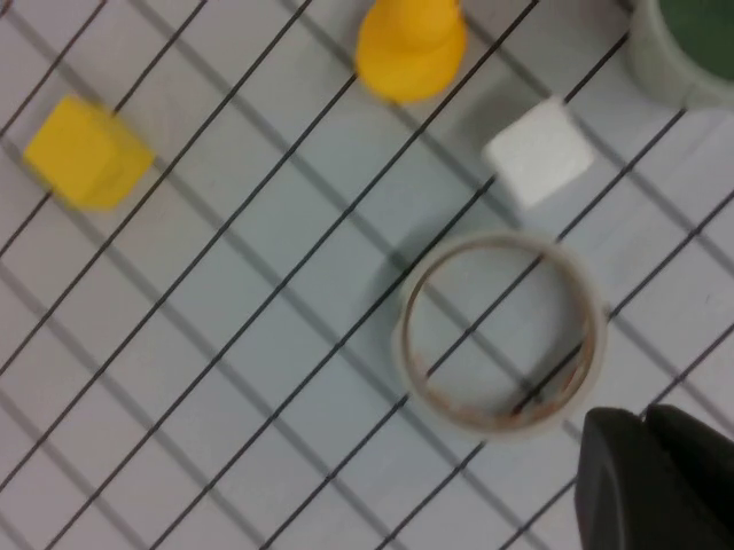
Quick check: how far is the spot at pixel column 508, row 117 from the yellow cube @ column 87, row 151? I need it in inches. 7.8 in
Depth estimate for the yellow cube @ column 87, row 151, please. I need it in inches. 12.9 in
When you look at this picture and think about how far things are from the camera, which would you say is nearer, the spot at pixel column 587, row 280 or the spot at pixel column 299, row 128? The spot at pixel column 587, row 280
Report the depth value at the spot at pixel column 529, row 320. I need it in inches. 12.9 in
Say how far the spot at pixel column 529, row 320 is from the spot at pixel column 142, row 409. I need it in inches. 8.0 in
Estimate depth: the spot at pixel column 496, row 81. I need it in inches. 12.9 in
